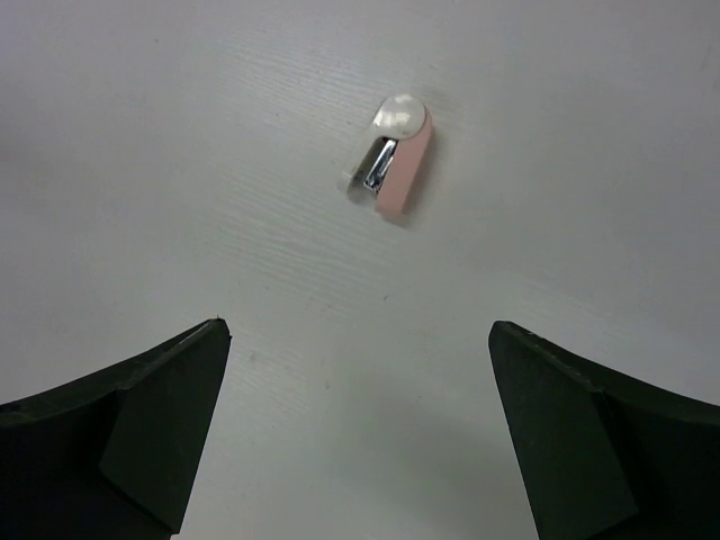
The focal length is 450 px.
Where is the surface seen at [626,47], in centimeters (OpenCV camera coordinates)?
(14.8, -12.0, 23.9)

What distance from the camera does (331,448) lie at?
0.283 metres

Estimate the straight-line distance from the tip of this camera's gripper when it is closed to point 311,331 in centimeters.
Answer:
13.8

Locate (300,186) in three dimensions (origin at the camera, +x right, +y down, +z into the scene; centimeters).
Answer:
(-3.5, -5.2, 28.1)

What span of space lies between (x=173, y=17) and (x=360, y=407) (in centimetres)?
28.6

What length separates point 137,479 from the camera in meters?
0.091

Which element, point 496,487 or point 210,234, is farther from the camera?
point 210,234

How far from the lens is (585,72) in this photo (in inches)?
9.61

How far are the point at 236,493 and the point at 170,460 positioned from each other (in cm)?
22.3

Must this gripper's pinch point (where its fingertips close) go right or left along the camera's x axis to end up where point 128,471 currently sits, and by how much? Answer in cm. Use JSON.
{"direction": "left", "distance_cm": 4.5}

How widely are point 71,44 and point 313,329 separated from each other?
267 mm

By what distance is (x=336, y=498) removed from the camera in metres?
0.283

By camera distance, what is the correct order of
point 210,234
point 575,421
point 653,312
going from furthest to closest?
point 210,234 → point 653,312 → point 575,421

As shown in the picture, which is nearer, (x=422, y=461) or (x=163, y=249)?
(x=422, y=461)

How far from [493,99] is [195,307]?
23.0 cm

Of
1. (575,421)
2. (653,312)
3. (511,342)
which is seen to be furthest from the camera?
(653,312)

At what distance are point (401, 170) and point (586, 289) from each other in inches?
4.89

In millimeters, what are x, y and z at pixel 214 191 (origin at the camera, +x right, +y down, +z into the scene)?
(-94, -51, 293)

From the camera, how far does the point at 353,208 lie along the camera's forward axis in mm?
274

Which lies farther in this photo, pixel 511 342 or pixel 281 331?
pixel 281 331

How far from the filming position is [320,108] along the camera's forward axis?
0.907 feet

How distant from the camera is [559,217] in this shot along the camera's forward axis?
0.820 feet

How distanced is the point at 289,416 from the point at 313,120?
0.190 metres

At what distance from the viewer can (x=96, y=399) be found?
0.260 ft

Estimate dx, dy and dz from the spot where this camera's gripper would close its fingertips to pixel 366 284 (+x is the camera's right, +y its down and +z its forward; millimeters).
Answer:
(6, -11, 125)

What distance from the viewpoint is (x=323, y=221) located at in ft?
0.914

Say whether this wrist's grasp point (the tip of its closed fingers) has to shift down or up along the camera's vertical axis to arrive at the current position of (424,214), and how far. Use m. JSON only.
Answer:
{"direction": "up", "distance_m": 0.053}
